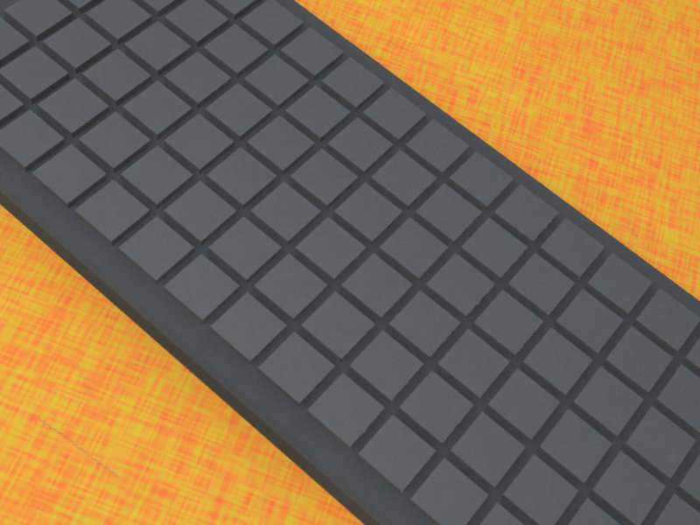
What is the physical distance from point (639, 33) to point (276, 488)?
242 mm

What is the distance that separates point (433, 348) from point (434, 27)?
149 mm

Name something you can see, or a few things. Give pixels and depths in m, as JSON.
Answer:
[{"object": "keyboard", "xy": [351, 265], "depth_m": 0.303}]

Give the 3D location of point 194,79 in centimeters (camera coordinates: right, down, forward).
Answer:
(-5.3, -6.2, 32.6)

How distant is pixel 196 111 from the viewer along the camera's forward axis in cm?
32.3

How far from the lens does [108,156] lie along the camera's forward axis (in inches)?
12.03

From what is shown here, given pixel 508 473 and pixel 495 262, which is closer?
pixel 508 473

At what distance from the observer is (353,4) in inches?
14.88

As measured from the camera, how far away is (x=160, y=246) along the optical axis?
0.960 ft

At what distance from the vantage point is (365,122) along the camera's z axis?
1.090 feet

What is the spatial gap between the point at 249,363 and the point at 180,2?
14.3 cm

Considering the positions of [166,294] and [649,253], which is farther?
[649,253]

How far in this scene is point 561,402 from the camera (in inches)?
11.45

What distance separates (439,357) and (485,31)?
0.153 m

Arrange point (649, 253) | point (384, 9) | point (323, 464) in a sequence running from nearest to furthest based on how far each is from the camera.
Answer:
point (323, 464), point (649, 253), point (384, 9)

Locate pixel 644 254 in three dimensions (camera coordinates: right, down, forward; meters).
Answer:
(0.104, -0.003, 0.340)

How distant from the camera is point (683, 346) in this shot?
0.307 m

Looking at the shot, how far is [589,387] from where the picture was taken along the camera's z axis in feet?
0.956
